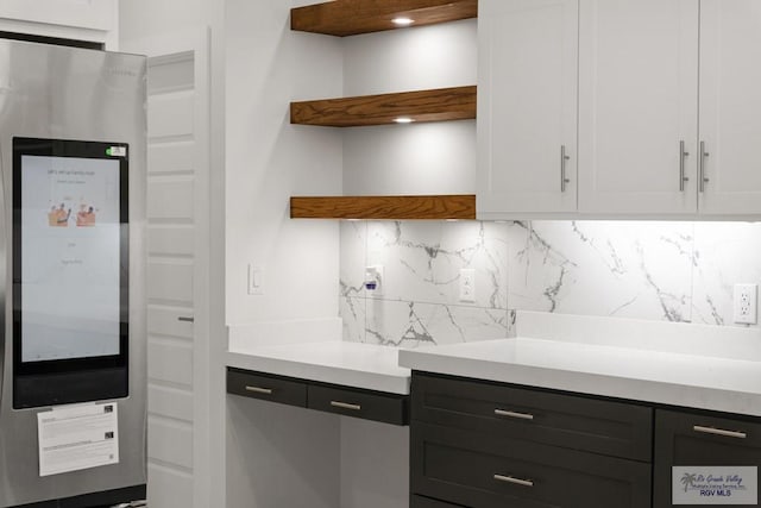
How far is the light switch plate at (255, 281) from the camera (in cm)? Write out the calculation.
Edges: (255, 264), (255, 294)
True size ≈ 12.3 cm
Size in the image = 294 − 264 = 30 px
Focal length ≈ 1040 px
Distance = focal length × true size ÷ size in the image = 1040 × 12.3 ÷ 30 = 426.4 cm
